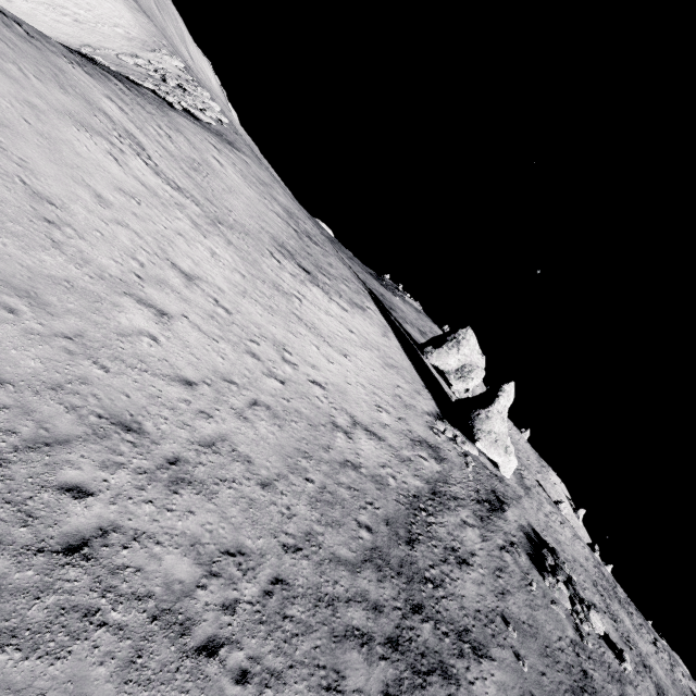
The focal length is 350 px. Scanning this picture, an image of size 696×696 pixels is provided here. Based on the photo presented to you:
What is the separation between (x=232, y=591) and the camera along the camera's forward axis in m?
8.10

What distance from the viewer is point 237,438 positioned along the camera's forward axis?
37.5 feet

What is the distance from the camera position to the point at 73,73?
52.8 ft

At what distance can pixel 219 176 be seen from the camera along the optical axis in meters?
23.6

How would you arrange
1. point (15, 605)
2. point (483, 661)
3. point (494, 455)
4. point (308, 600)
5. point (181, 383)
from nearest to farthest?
point (15, 605), point (308, 600), point (181, 383), point (483, 661), point (494, 455)

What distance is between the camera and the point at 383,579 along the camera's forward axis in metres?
12.0

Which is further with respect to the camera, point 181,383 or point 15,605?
point 181,383

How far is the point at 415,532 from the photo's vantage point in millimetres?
15352

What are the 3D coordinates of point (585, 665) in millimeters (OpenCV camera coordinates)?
(11480, 15315, 16812)

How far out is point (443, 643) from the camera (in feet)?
39.1

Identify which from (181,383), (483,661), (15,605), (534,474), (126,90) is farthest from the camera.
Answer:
(534,474)

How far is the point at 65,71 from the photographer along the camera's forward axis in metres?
15.6

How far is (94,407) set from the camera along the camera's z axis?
8.27 meters

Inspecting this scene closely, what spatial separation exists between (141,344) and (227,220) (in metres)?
12.6

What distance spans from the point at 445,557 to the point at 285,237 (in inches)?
935

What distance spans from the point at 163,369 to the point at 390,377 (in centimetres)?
1790

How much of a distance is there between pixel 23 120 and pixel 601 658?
113 ft

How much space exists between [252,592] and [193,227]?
612 inches

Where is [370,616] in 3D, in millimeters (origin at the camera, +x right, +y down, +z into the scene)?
(679, 8160, 10594)

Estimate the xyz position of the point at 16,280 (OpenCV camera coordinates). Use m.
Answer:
(-8.20, -1.68, 8.62)

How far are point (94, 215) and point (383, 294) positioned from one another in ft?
197

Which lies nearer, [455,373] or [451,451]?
[451,451]

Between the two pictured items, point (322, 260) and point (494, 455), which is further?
point (322, 260)
